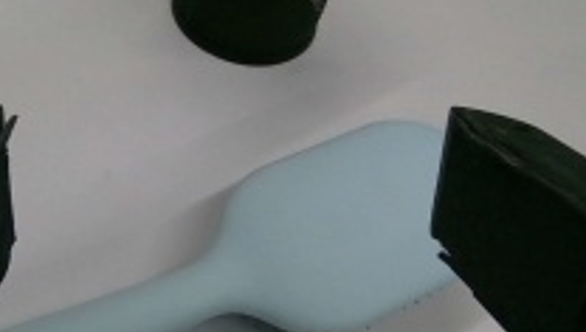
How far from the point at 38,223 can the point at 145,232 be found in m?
0.044

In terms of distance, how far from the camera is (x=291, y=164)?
0.797 ft

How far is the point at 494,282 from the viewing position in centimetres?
9.5

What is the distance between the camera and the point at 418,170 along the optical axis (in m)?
0.254

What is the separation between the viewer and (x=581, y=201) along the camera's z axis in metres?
0.081

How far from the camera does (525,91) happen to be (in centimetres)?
37.5

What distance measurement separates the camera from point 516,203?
8.9cm

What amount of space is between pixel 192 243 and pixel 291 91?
0.106m

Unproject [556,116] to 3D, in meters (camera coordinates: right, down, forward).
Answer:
(0.144, -0.028, 0.369)

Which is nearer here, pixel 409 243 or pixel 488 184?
pixel 488 184

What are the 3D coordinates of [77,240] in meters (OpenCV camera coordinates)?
(-0.087, 0.031, 0.238)

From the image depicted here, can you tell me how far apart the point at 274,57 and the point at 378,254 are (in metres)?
0.135

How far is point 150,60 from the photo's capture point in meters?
0.305

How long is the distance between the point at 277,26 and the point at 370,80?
0.213 feet

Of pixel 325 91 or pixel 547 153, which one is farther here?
pixel 325 91

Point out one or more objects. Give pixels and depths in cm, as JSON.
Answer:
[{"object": "hairbrush", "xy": [294, 243], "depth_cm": 22.4}]

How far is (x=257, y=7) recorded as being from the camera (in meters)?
0.294

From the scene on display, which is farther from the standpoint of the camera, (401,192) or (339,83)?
(339,83)
